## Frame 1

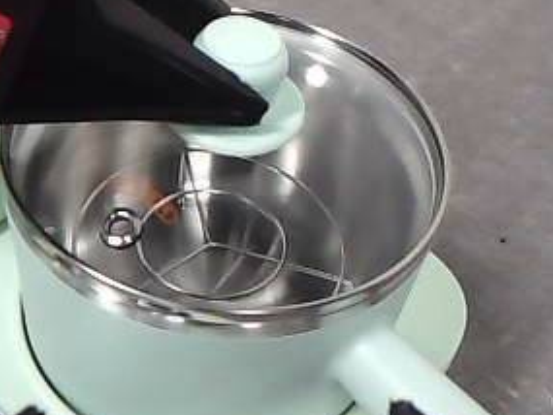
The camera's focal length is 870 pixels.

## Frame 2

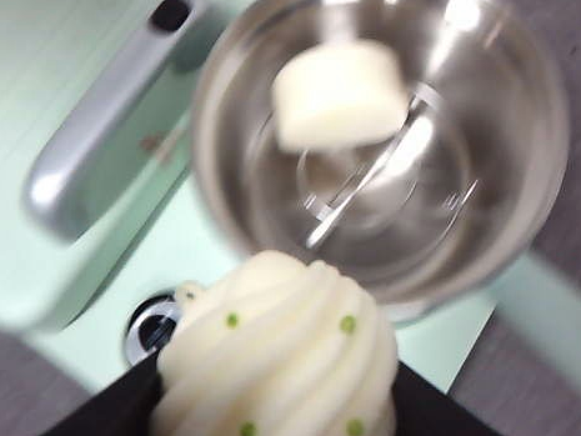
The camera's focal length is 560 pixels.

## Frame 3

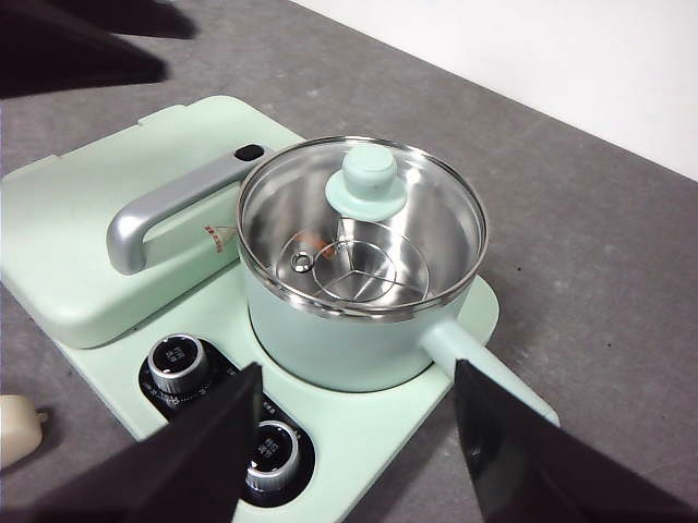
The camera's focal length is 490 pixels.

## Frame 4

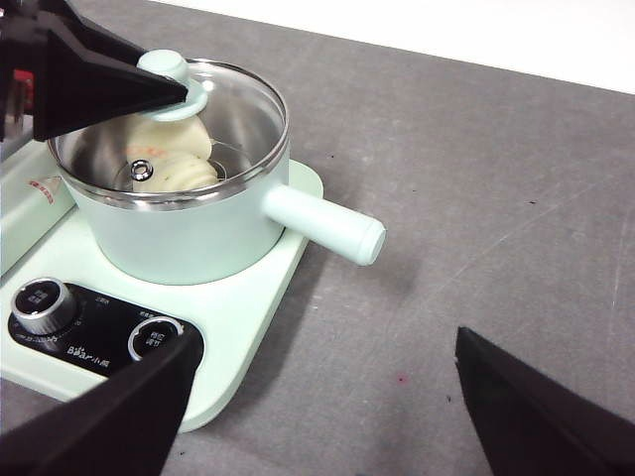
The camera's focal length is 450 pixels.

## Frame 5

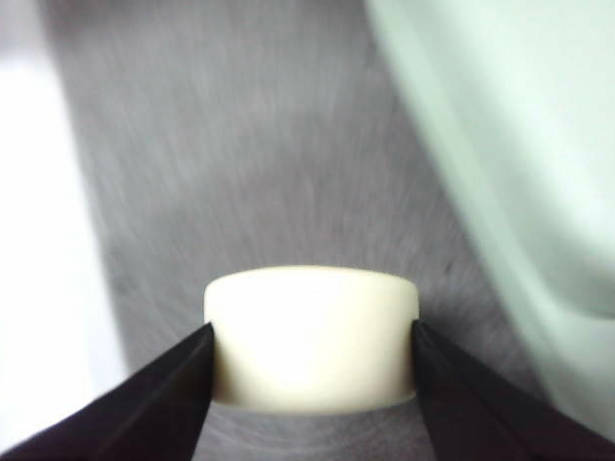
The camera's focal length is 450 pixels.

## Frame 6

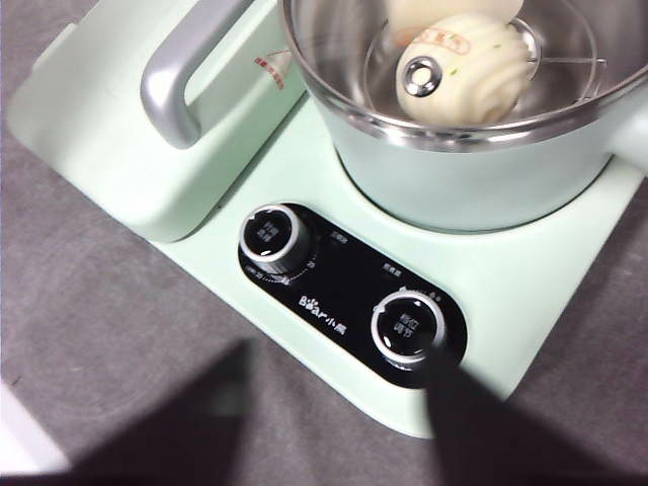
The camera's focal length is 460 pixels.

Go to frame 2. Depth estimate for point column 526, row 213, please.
Somewhere near 23.1 cm.
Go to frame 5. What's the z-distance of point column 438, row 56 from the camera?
13.3 cm from the camera.
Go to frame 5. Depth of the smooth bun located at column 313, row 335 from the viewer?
The smooth bun located at column 313, row 335 sits about 10.8 cm away.
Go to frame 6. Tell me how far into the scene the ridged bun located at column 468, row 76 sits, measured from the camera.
About 18.2 cm.
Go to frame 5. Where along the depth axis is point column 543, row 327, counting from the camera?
Maybe 13.0 cm.
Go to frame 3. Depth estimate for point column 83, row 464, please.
The depth is 33.0 cm.
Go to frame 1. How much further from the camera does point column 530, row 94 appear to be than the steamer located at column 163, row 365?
Approximately 31.8 cm.
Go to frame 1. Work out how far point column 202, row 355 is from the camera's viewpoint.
Looks like 26.8 cm.
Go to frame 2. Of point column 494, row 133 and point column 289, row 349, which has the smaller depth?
It looks like point column 289, row 349 is nearer.
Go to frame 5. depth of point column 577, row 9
Approximately 11.6 cm.
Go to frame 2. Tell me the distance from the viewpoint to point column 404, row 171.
I'd say 28.1 cm.
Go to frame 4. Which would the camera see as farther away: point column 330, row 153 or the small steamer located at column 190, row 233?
That's point column 330, row 153.
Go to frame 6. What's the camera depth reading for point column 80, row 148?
27.0 cm.
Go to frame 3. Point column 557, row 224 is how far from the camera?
Roughly 53.6 cm from the viewpoint.
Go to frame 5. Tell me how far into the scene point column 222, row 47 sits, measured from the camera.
Somewhere near 24.0 cm.
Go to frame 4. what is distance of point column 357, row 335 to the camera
37.0 cm, roughly.
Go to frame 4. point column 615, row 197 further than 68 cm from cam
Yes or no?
No.
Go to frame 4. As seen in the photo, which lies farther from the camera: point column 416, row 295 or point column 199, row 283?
Point column 416, row 295 is the farther one.
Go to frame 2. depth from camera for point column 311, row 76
Point column 311, row 76 sits about 25.8 cm away.
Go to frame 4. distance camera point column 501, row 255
43.6 cm or so.
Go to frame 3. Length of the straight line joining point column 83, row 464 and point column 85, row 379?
Best guess: 6.1 cm.
